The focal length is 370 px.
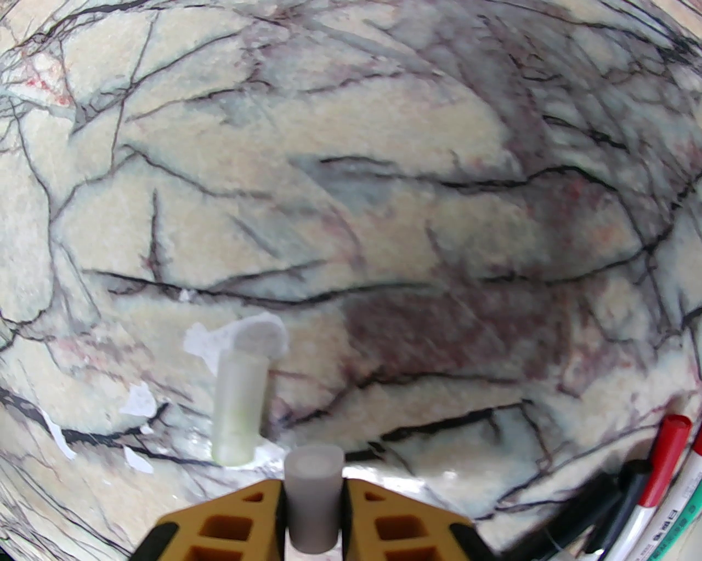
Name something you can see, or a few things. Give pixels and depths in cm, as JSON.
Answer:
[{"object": "grey cap", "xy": [312, 471], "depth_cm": 8.2}]

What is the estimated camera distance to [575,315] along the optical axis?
9.3cm

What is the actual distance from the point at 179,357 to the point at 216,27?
0.409ft

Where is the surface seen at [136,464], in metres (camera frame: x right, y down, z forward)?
(-0.076, 0.076, 0.128)

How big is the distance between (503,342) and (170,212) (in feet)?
0.375

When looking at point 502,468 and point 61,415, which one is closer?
point 502,468

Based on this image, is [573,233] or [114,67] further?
[114,67]

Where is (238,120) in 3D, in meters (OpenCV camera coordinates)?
(-0.025, -0.054, 0.111)

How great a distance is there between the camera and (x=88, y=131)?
0.125 meters

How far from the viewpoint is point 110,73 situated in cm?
12.2

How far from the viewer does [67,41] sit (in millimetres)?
129

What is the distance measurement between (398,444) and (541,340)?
55 millimetres

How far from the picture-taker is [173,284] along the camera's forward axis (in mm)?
118

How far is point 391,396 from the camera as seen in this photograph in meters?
0.106

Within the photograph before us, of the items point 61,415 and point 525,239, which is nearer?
point 525,239

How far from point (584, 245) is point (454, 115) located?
5.8cm

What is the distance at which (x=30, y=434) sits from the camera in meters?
0.145

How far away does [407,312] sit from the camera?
10.4 centimetres
